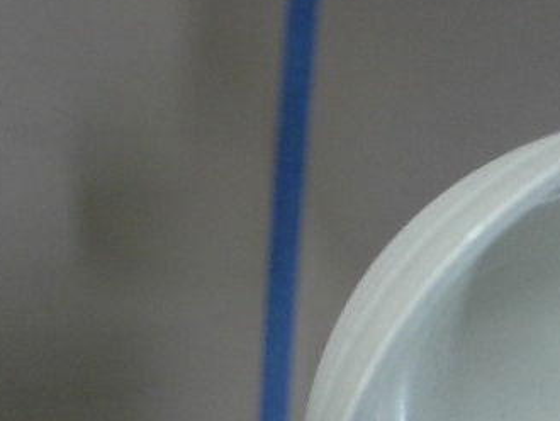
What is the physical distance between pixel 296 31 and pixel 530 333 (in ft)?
0.352

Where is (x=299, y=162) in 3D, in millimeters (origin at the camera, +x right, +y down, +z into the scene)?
(6, -15, 242)

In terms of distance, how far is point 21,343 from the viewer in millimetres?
229

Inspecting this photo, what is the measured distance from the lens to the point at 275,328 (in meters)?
0.251

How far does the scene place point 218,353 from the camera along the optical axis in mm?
247

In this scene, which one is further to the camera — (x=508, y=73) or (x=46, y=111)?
(x=508, y=73)

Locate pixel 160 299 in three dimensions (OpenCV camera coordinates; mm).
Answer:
(-36, 27, 239)

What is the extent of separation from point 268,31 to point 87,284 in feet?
0.303

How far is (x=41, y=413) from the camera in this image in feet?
0.772

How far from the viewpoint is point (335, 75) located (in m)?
0.240

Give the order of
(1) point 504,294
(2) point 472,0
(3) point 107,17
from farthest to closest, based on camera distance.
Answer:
(2) point 472,0, (3) point 107,17, (1) point 504,294

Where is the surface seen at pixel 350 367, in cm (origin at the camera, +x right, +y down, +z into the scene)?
(1.3, 2.9, 14.5)

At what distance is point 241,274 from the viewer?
0.802ft

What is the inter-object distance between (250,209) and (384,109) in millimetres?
52

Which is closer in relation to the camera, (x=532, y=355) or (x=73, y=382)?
(x=532, y=355)

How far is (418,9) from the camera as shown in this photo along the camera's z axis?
0.243 metres

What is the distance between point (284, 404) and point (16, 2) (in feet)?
0.485

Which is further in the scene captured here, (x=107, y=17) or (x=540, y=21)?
(x=540, y=21)

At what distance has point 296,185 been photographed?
0.799 ft

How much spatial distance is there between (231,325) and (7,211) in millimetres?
76

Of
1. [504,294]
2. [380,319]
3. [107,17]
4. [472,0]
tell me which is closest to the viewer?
[380,319]

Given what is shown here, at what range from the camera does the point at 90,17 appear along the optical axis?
0.217 meters

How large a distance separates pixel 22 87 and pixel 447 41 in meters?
0.129
